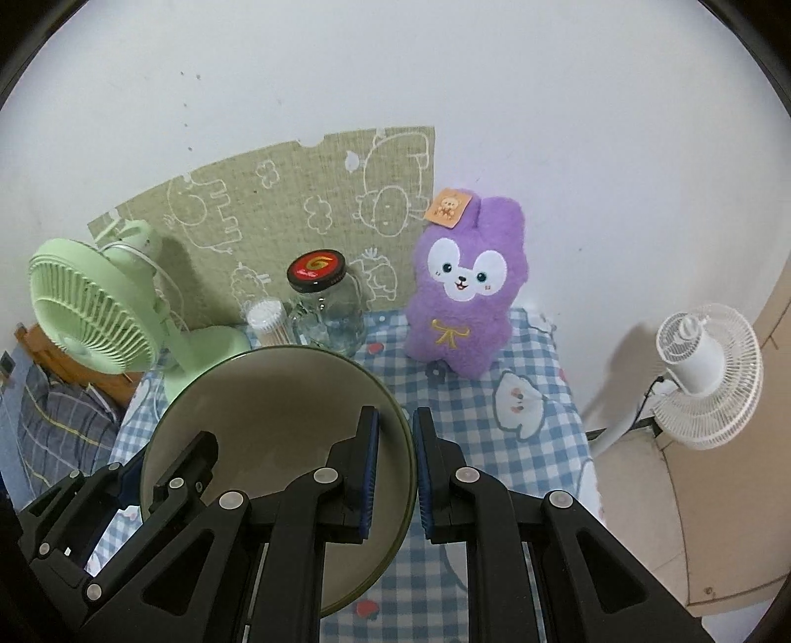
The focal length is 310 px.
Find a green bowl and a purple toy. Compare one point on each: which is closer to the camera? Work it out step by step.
Green bowl: pixel (276, 407), depth ≈ 15.6 cm
Purple toy: pixel (470, 268), depth ≈ 31.5 cm
Comparison: 15.6 < 31.5
Answer: green bowl
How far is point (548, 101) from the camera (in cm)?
23.5
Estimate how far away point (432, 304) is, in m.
0.34
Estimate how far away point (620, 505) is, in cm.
77.5
